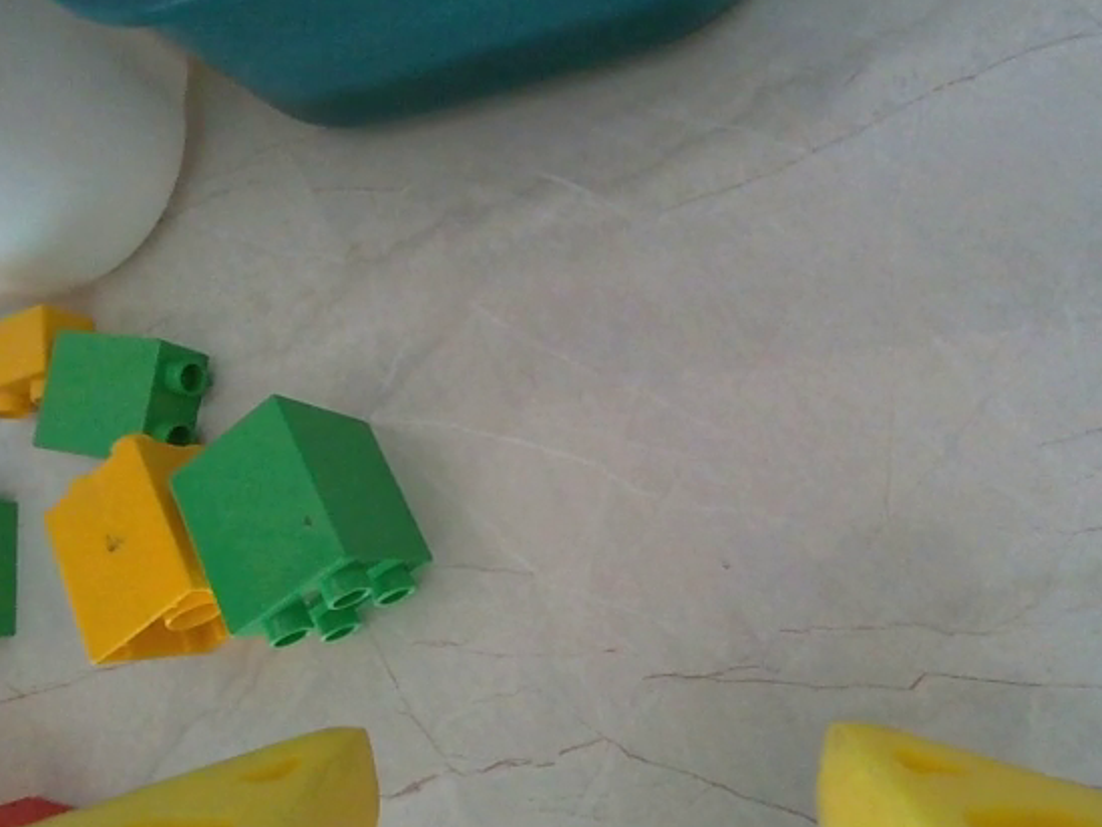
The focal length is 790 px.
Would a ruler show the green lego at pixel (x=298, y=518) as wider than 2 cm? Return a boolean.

true

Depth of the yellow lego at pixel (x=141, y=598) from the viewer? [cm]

The depth is 16.3 cm.

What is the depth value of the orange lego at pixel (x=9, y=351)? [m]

I'd say 0.212 m.

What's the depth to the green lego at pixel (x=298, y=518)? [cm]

The depth is 15.2 cm.

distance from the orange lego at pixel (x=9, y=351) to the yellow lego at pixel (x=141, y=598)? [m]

Looks like 0.100 m.

